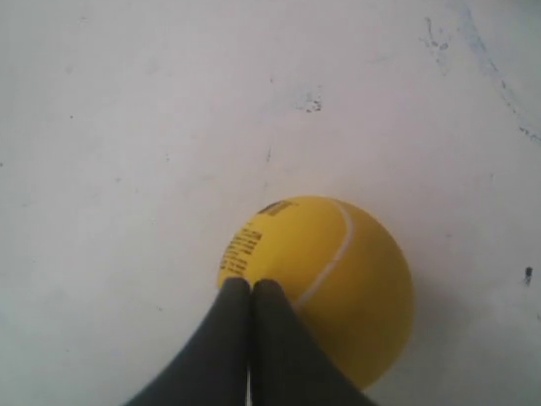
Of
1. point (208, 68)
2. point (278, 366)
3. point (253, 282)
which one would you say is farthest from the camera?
point (208, 68)

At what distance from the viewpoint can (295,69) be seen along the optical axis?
0.19 metres

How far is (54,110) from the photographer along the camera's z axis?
20.7cm

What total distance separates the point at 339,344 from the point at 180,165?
103 millimetres

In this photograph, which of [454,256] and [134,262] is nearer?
[454,256]

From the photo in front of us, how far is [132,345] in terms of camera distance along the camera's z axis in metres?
0.20

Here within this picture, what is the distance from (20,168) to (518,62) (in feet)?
0.66

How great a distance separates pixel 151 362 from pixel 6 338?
0.218ft

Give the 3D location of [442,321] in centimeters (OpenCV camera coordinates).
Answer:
(5.9, 4.0, 17.3)

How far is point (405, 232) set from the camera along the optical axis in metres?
0.18

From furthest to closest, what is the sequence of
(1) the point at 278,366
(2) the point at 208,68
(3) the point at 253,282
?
1. (2) the point at 208,68
2. (3) the point at 253,282
3. (1) the point at 278,366

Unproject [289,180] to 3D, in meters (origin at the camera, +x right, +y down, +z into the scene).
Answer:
(0.007, -0.009, 0.185)

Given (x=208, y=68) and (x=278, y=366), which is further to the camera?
(x=208, y=68)

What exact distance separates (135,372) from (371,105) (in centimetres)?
13.7

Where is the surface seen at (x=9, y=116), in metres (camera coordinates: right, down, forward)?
(-0.115, -0.038, 0.212)

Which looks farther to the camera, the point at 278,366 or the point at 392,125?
the point at 392,125

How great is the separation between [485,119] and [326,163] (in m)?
0.06

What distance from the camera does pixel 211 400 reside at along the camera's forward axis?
69 mm

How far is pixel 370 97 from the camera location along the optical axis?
0.18 meters

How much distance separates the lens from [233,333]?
0.09 m

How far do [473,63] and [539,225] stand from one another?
0.197ft

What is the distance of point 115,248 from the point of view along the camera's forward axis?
0.651 feet

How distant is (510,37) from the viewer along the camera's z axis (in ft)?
0.57
